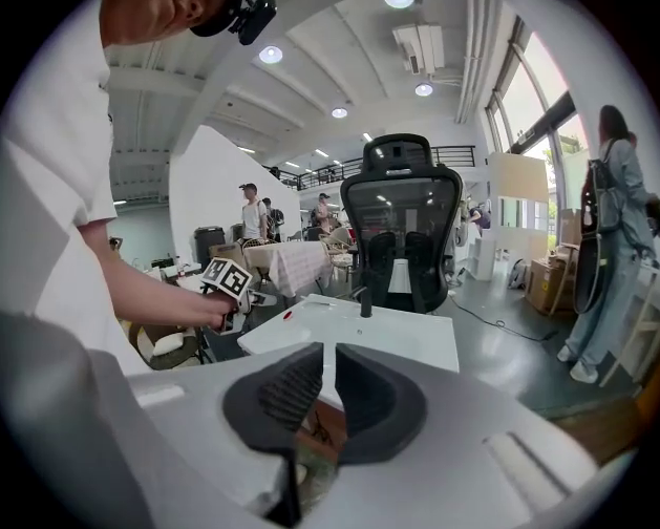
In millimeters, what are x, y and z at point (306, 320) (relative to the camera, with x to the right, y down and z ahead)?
(-86, 210, 570)

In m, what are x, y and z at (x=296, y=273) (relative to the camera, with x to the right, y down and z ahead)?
(-0.290, 0.077, 1.345)

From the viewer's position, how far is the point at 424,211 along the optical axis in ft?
1.958

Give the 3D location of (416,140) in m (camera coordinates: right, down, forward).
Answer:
(0.347, -0.501, 0.496)

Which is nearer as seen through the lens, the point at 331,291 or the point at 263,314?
the point at 263,314

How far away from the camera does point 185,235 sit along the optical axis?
2.168m

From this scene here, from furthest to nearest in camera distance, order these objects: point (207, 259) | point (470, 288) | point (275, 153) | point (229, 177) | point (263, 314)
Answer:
point (275, 153), point (229, 177), point (207, 259), point (470, 288), point (263, 314)

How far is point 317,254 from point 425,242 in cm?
108.0

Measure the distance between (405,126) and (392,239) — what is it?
20.646 ft

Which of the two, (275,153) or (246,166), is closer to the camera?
(246,166)

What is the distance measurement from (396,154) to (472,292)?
2.146 metres

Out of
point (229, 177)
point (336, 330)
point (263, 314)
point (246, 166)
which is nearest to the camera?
point (336, 330)

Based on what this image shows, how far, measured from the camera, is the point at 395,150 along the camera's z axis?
1.671 feet

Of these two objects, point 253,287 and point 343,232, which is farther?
point 343,232

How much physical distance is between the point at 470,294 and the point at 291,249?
2.226m

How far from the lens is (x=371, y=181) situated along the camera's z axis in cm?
60.6

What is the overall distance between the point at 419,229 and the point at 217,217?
11.592ft

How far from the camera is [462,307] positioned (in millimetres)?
1431

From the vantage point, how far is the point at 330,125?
487.6 cm

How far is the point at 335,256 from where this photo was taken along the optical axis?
1.709m

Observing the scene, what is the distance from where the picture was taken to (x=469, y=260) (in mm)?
2228

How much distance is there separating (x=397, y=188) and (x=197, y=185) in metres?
3.478

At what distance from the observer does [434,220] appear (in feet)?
1.961
